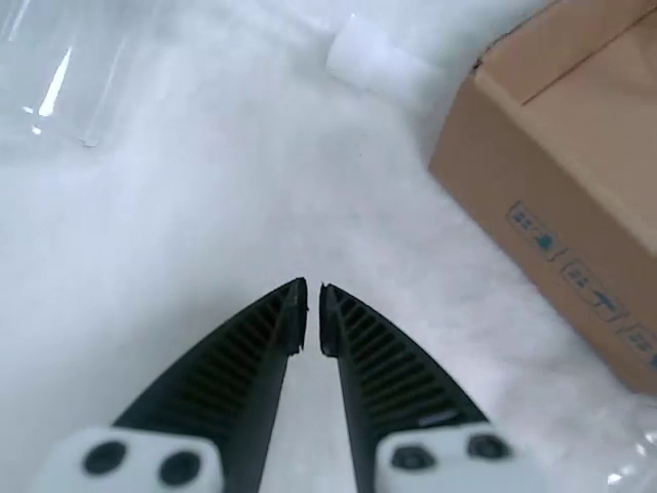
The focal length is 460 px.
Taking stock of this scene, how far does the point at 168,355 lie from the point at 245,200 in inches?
2.39

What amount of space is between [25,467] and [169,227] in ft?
0.28

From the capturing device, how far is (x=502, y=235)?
0.523 ft

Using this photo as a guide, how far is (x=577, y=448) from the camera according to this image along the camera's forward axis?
0.482ft

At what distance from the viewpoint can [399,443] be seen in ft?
0.25

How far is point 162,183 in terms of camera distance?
175 millimetres

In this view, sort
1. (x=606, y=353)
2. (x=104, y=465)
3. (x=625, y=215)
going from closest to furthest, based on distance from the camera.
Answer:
(x=104, y=465) < (x=625, y=215) < (x=606, y=353)

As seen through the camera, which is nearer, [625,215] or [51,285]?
[625,215]

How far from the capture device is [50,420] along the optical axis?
14.5 centimetres

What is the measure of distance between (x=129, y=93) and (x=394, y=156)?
0.364 feet

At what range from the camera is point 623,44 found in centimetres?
20.5

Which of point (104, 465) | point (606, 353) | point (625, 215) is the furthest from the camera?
point (606, 353)

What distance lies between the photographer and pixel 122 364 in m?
0.15

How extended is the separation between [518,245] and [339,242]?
61 mm

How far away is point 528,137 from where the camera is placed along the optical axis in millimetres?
117

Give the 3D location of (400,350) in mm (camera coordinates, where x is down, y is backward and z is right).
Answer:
(24, -106, 15)

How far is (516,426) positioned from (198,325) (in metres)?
0.11

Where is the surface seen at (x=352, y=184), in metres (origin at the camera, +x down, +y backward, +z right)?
(-0.024, -0.177, 0.006)

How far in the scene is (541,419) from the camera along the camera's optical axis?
15.0 cm

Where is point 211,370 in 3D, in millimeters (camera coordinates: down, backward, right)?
(26, -98, -26)

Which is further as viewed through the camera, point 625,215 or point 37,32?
point 37,32

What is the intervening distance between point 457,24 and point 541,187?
11.8 centimetres

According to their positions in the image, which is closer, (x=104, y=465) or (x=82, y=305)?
(x=104, y=465)
